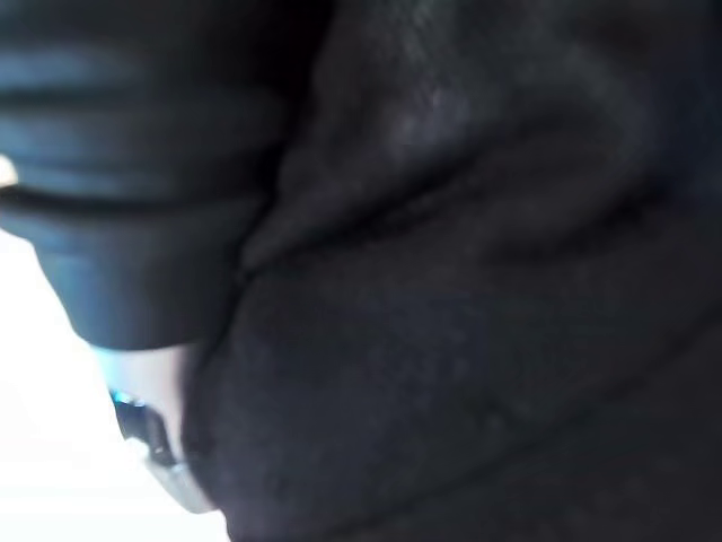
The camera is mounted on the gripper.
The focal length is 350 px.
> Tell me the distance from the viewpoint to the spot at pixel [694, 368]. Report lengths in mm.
Somewhere near 73 mm.
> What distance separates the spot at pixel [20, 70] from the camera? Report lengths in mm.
Estimated at 73 mm.
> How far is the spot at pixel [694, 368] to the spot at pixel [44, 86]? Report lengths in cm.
roughly 14.8 cm
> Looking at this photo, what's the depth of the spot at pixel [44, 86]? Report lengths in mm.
The spot at pixel [44, 86] sits about 75 mm away.
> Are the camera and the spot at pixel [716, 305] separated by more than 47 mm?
Yes.
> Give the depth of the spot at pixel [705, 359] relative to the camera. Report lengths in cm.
The depth is 7.2 cm.
